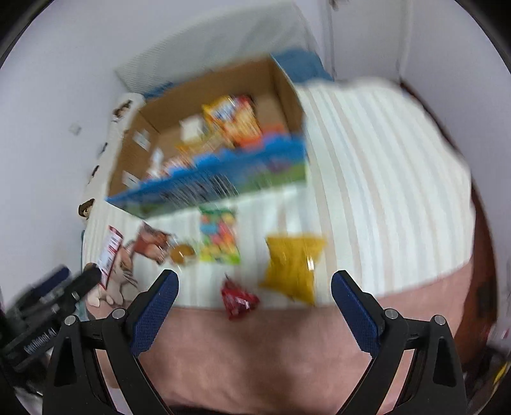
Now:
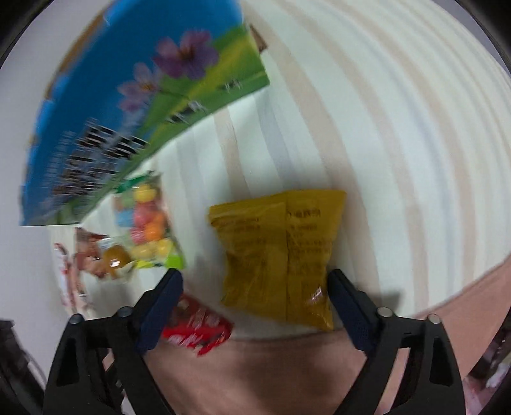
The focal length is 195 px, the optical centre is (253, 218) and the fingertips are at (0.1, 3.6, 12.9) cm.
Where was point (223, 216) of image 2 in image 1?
[274, 242]
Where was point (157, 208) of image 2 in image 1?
[232, 230]
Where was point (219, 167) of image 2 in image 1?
[274, 220]
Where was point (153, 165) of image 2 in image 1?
[234, 207]
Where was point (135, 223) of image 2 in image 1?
[216, 233]
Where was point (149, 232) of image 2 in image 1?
[224, 240]
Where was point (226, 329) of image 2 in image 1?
[255, 301]
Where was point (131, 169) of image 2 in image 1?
[215, 203]
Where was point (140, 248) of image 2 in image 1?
[213, 248]
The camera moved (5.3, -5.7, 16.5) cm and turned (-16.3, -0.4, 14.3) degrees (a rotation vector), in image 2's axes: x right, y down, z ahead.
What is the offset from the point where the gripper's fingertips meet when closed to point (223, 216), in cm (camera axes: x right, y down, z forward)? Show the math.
Match in image 1: (274, 242)
Lens distortion: small
Without the rotation = (274, 242) rotated by (16.3, 0.4, -14.3) degrees = (274, 180)
Disparity in x = 274 - 223 = 51 px
Pixels from centre = 274 - 253 = 21 px
Depth = (focal length * move right - pixels from centre * move ahead) / disparity = (195 * 5.3 - 21 * 16.5) / 51 = (1033.5 - 346.5) / 51 = 687 / 51 = 13.5 cm
Right of the camera = (x - centre x) * depth / focal length = (223 - 253) * 13.5 / 195 = -2.1 cm
Down from the camera = (y - centre y) * depth / focal length = (216 - 218) * 13.5 / 195 = -0.1 cm
From the fingertips = (right, down, depth) - fingertips = (-2.1, -0.1, 13.5) - (0.1, 3.6, 12.9) = (-2.2, -3.7, 0.6) cm
Would the fingertips close on that exact spot? no
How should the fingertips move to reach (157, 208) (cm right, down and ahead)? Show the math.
Match in image 1: (232, 230)
Lens distortion: too large to triangulate
Depth ≈ 17.0 cm
Right of the camera ≈ -9.1 cm
Down from the camera ≈ -0.9 cm
From the fingertips = (right, down, depth) - fingertips = (-9.1, -0.9, 17.0) - (0.1, 3.6, 12.9) = (-9.2, -4.5, 4.1) cm
Would the fingertips close on that exact spot? no
